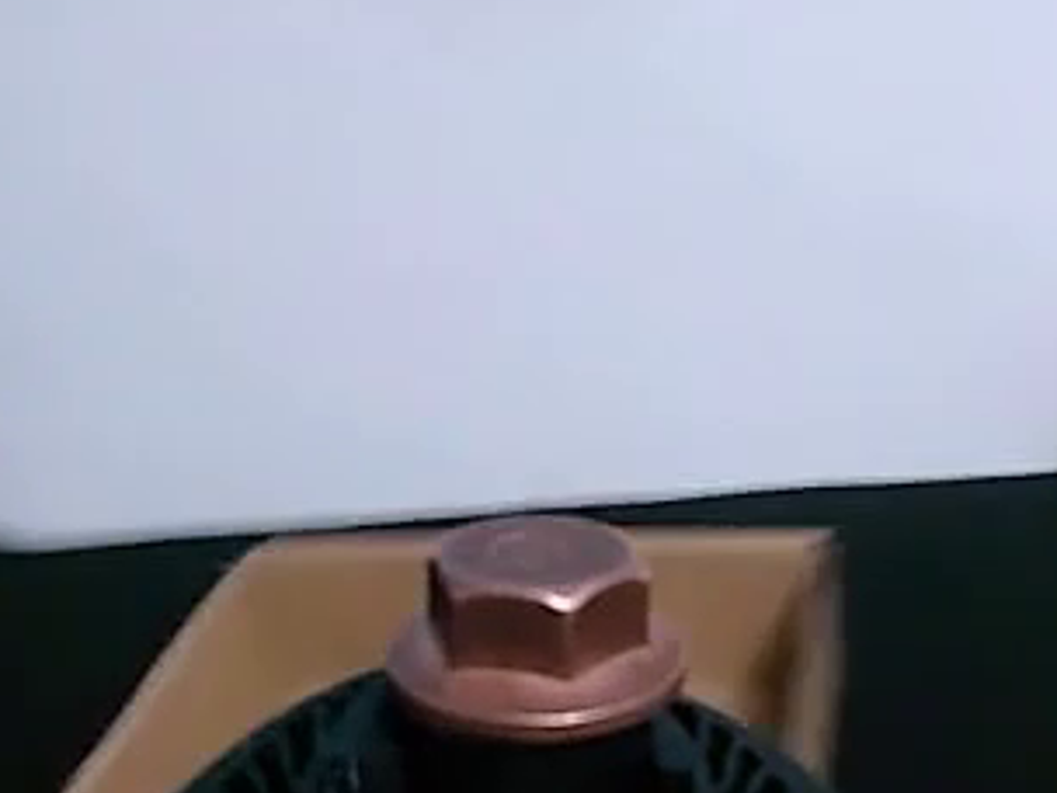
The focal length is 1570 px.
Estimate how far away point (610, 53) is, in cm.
43.0
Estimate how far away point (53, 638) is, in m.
0.485
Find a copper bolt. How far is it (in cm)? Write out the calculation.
Position in the image: (537, 645)
Edge pixels: (535, 516), (535, 739)
Size in the image = 739 − 516 = 223 px
Real size ≈ 1.7 cm
Distance = focal length × real size / size in the image = 1570 × 1.7 / 223 = 12.0 cm
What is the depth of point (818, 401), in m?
0.471
